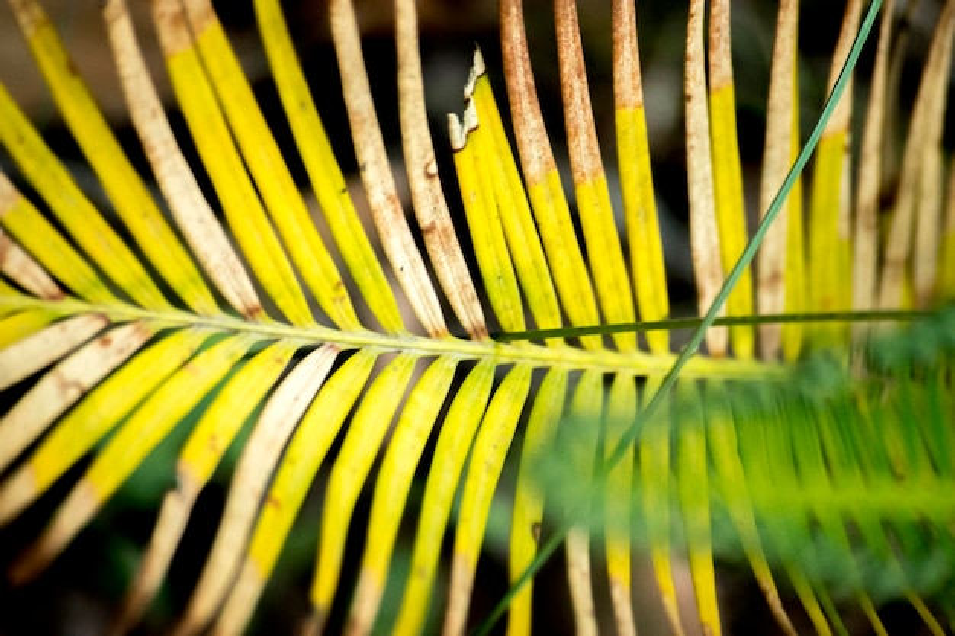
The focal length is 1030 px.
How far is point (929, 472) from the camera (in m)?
0.341
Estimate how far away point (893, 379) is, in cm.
36.7
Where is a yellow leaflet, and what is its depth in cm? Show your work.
Pixel: (273, 179)
Edges: (206, 29), (347, 328)
Size in pixels = √((347 − 206)² + (328 − 29)²) = 331 px
Actual size ≈ 10.0 cm
Distance = focal length × actual size ÷ size in pixels = 1030 × 10.0 ÷ 331 = 31.1 cm
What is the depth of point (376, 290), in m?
0.328
